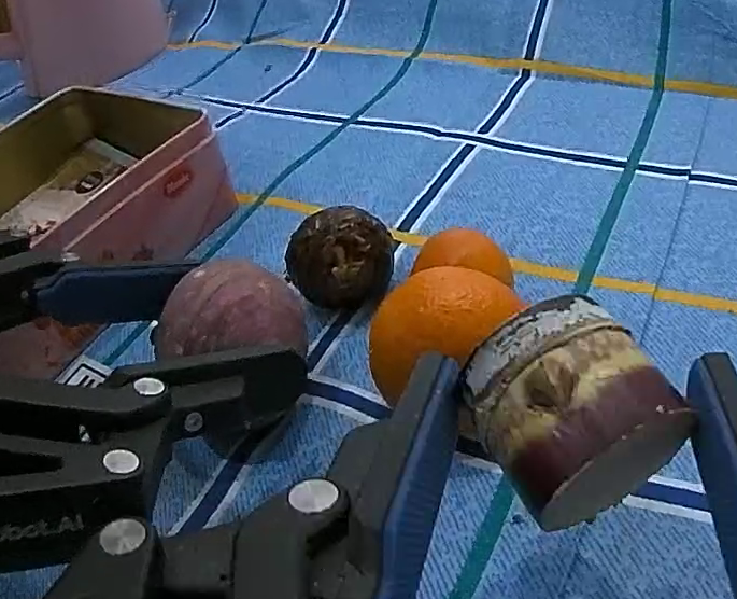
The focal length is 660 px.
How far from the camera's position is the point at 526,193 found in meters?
0.270

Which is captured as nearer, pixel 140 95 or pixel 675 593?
pixel 675 593

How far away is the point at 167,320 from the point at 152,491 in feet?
0.239

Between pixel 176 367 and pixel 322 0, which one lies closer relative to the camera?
pixel 176 367

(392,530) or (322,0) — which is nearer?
(392,530)

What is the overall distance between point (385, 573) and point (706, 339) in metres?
0.155

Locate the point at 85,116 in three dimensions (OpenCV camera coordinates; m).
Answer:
(-0.178, -0.099, 0.367)

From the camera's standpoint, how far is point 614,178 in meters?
0.266

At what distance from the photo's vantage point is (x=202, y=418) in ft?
0.490

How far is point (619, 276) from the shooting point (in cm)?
22.2

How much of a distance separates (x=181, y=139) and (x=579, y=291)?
0.173 metres

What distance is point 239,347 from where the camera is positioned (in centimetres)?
17.8

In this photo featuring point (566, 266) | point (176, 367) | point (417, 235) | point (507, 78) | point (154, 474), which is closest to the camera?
point (154, 474)

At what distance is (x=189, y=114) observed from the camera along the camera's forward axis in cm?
29.3

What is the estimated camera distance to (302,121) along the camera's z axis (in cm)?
36.2

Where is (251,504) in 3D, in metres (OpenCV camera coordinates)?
(-0.037, 0.059, 0.185)

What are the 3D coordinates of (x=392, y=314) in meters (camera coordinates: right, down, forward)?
(0.006, 0.004, 0.179)

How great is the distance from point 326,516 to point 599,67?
32.0 centimetres

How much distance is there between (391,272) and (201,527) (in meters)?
0.112

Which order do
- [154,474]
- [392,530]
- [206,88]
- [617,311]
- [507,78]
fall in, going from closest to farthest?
1. [392,530]
2. [154,474]
3. [617,311]
4. [507,78]
5. [206,88]

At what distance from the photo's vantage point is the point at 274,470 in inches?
7.56

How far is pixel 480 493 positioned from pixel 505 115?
213mm

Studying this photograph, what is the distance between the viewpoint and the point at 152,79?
46.5cm
